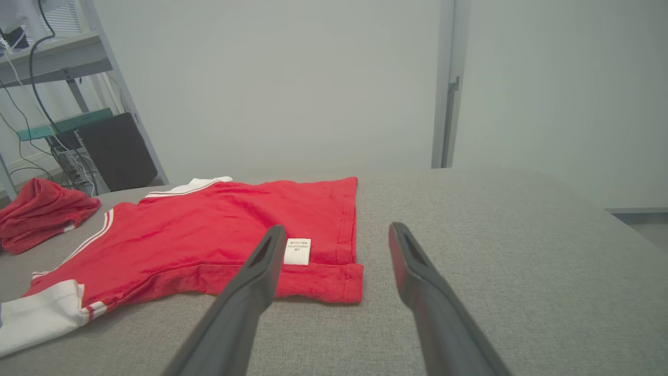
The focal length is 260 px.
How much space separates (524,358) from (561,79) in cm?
79.2

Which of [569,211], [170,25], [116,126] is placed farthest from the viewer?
[116,126]

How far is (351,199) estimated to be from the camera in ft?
1.322

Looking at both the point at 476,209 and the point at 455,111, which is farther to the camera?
the point at 455,111

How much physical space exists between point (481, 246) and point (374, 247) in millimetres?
121

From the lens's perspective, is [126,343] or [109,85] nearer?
[126,343]

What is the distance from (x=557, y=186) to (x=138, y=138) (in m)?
2.271

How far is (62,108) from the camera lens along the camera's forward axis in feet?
6.706

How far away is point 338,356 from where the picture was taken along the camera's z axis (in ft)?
0.683

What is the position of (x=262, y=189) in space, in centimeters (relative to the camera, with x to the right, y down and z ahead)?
(-12.9, -3.6, 46.3)

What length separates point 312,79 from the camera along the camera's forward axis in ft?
2.424

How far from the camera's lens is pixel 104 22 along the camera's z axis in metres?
0.726

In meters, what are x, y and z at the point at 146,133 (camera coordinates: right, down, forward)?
(-0.663, -0.269, 0.900)

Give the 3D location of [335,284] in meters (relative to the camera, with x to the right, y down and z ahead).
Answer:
(0.001, 0.072, 0.246)

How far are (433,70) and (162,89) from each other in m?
0.829

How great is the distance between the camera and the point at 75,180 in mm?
1426

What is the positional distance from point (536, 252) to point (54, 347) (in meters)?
0.516

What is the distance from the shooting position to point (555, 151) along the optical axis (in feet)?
2.440

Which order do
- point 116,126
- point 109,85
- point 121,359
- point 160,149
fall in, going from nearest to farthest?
point 121,359 → point 160,149 → point 116,126 → point 109,85

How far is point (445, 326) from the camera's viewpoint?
0.064 meters

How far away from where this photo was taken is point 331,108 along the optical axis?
772 mm

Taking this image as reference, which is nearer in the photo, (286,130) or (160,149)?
(286,130)

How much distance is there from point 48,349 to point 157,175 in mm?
2026
